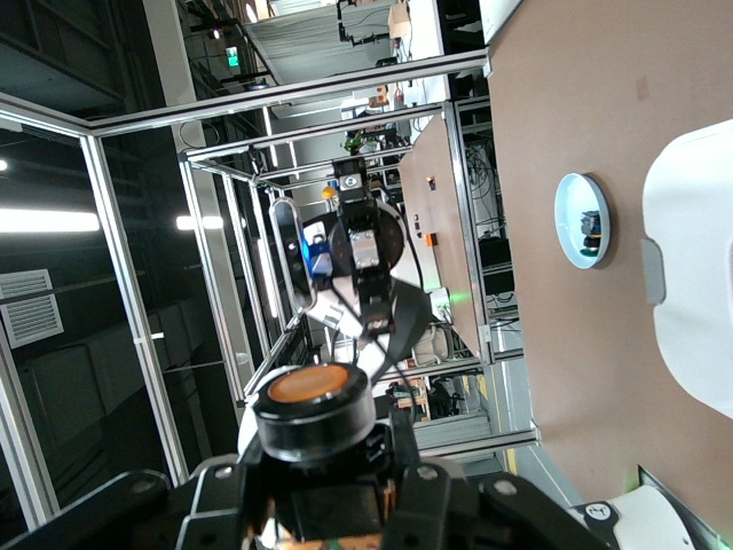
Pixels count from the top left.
more remote of the orange switch at pixel (316, 398) and the spot at pixel (241, 103)	the spot at pixel (241, 103)
estimated depth of the spot at pixel (624, 346)	78.9 centimeters
camera proximity the spot at pixel (471, 444) vs the spot at pixel (682, 470)	the spot at pixel (682, 470)
camera-nearest of the spot at pixel (560, 269) and the spot at pixel (182, 494)	the spot at pixel (182, 494)
